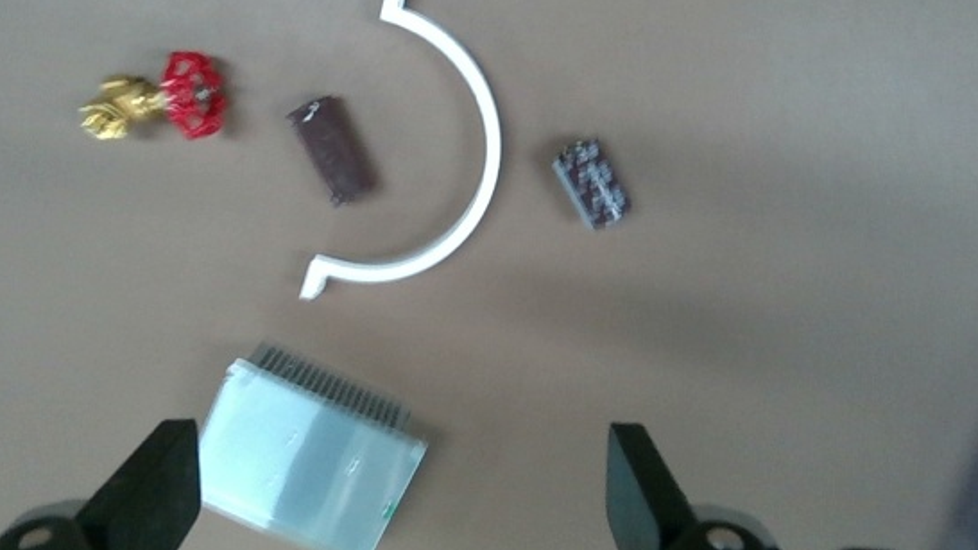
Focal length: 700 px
Input: Does the TCP fall short of the grey metal box at [317, 461] after 0.5 meters along its heading?
Output: no
Input: teleop check: sideways distance from claw to the grey metal box at [317, 461]? Tell me briefly.
Output: Maybe 0.070 meters left.
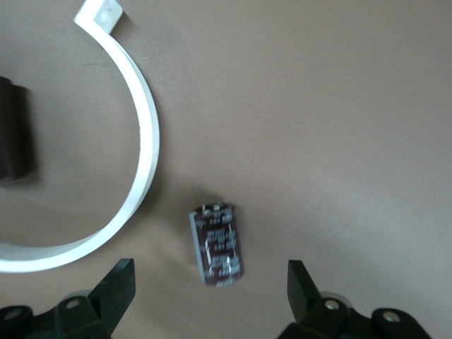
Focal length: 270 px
Input: teleop check: sideways distance from claw to the dark electrolytic capacitor? Tell me briefly.
Output: Maybe 0.004 meters right.
